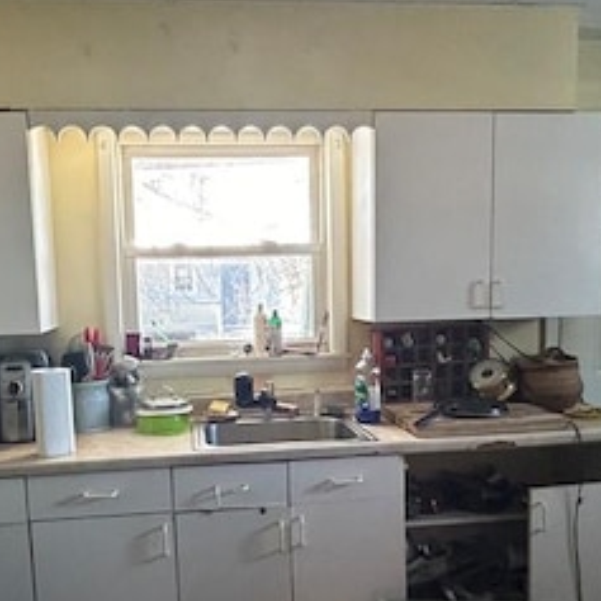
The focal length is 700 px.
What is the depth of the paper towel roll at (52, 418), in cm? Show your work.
Edges: (50, 366), (56, 458)
Physical size ≈ 30.9 cm
Apparent size = √((56 - 50)² + (458 - 366)²) = 92 px
Depth = focal length × physical size / apparent size = 700 × 30.9 / 92 = 235.1 cm
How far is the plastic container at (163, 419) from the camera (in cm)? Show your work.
Edges: (134, 417), (191, 417)
Physical size ≈ 21.2 cm
Apparent size = 191 - 134 = 57 px
Depth = focal length × physical size / apparent size = 700 × 21.2 / 57 = 260.4 cm
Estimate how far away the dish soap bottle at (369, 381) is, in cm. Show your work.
Edges: (366, 347), (369, 424)
Physical size ≈ 31.3 cm
Apparent size = √((369 - 366)² + (424 - 347)²) = 77 px
Depth = focal length × physical size / apparent size = 700 × 31.3 / 77 = 284.5 cm
